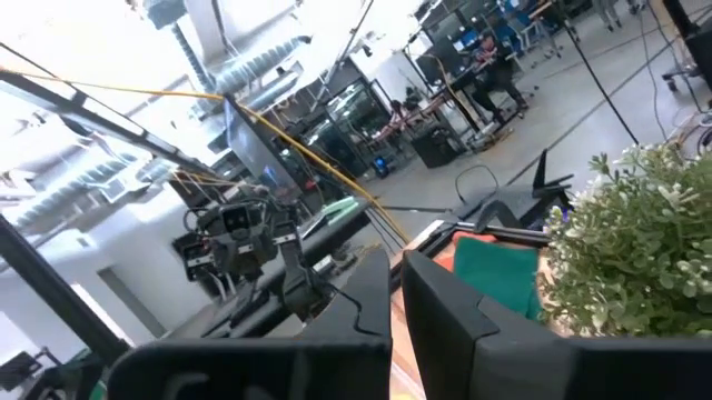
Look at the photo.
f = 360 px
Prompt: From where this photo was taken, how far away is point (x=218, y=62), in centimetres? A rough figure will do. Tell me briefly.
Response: The estimated depth of point (x=218, y=62) from the camera is 435 centimetres.

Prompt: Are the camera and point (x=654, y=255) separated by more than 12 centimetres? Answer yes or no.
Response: Yes.

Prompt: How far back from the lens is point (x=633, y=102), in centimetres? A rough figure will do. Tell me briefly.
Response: Point (x=633, y=102) has a depth from the camera of 314 centimetres.

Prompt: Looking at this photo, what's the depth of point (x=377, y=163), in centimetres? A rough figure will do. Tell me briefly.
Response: Along the camera's viewing axis, point (x=377, y=163) is 531 centimetres out.

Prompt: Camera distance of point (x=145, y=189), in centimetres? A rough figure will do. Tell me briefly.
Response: The distance between the lens and point (x=145, y=189) is 435 centimetres.

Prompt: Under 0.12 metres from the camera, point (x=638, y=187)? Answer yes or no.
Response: No.

